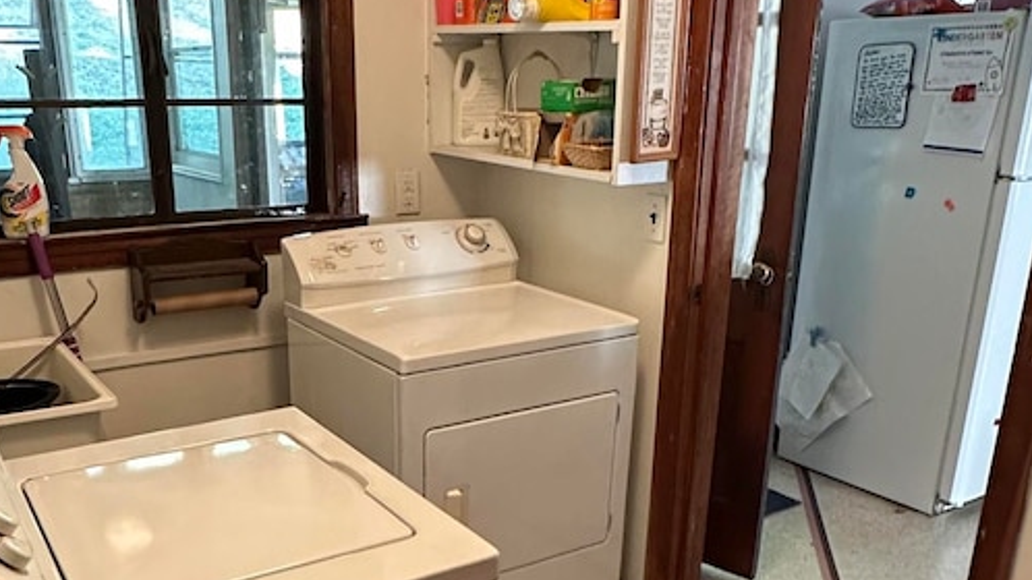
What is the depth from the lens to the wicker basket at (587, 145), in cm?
242.8
